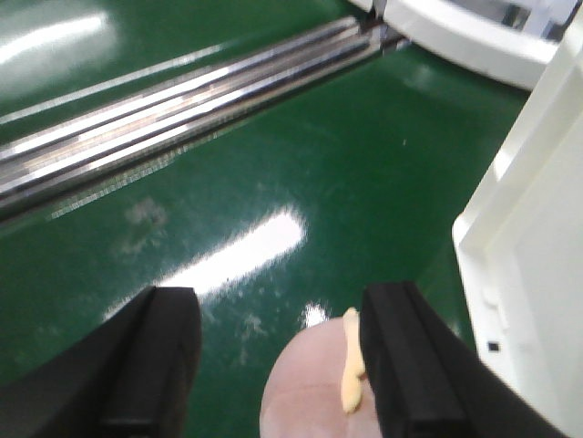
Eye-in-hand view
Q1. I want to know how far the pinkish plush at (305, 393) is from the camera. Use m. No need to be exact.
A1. ~0.21 m.

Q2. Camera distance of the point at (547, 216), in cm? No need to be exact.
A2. ~24 cm.

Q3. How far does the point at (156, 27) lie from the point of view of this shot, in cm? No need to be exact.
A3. ~53 cm.

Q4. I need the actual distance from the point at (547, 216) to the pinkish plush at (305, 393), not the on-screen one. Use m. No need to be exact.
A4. ~0.15 m.

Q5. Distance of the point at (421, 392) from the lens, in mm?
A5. ~78 mm.

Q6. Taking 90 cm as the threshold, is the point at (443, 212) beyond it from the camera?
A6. No.

